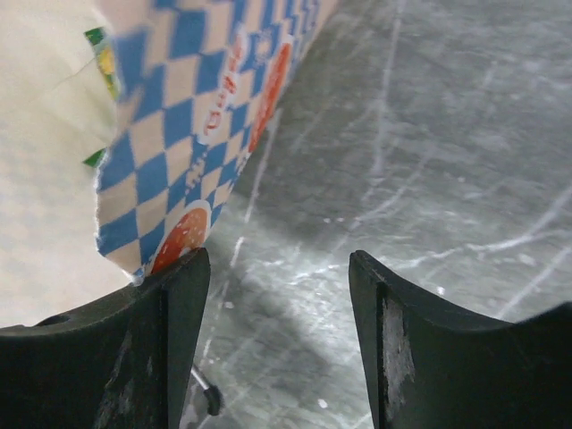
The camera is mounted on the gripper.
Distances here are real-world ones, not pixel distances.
Query: What's the as-the-crow-flies distance from the point at (214, 393) to the point at (428, 100)? No need to be exact.
Result: 12 inches.
Query: Not the pixel distance, the real one: how far is the point at (312, 322) from the point at (551, 88)? No need to be exact.
Result: 9 inches.
Query: From the camera, how far is the point at (214, 393)? No need to be exact.
Result: 13 inches.
Query: Estimate the distance that separates the point at (505, 174) and the point at (357, 71). No need to be exact.
Result: 5 inches.
Query: What's the distance to the point at (536, 174) from the camera position? No need to be exact.
Result: 8 inches.
